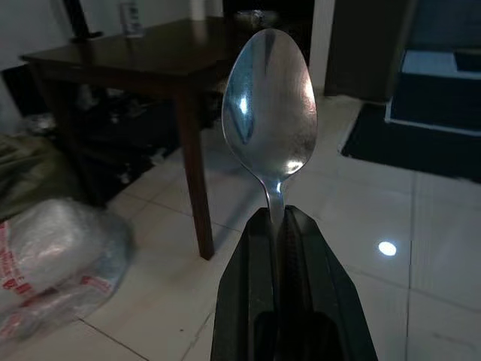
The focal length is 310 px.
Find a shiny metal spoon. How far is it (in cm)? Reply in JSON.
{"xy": [269, 113], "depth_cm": 11.8}
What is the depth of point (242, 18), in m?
1.219
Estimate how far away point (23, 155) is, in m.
1.042
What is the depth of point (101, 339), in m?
0.915
